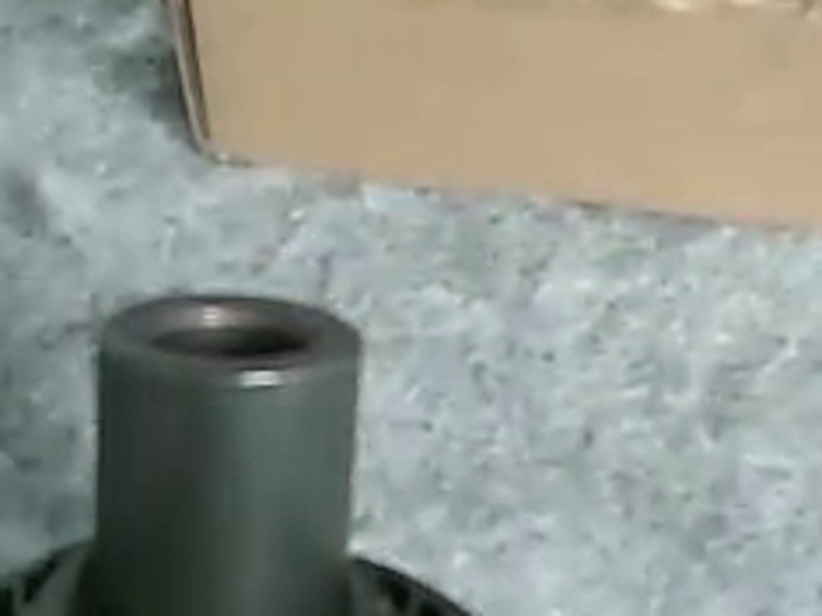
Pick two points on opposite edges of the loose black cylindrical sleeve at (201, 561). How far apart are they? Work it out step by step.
Physical size: about 1.8 cm
Endpoints: (93, 557), (348, 568)
Size in pixels = sqrt((348 - 93)^2 + (568 - 557)^2) = 255 px
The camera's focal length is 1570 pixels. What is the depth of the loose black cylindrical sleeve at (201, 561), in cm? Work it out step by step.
Distance = focal length * physical size / size in pixels = 1570 * 1.8 / 255 = 11.1 cm
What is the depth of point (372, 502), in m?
0.165
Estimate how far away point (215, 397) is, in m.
0.105
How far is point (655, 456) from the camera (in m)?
0.167
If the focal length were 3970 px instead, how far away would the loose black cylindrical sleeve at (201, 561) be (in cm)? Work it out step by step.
Distance = focal length * physical size / size in pixels = 3970 * 1.8 / 255 = 28.0 cm
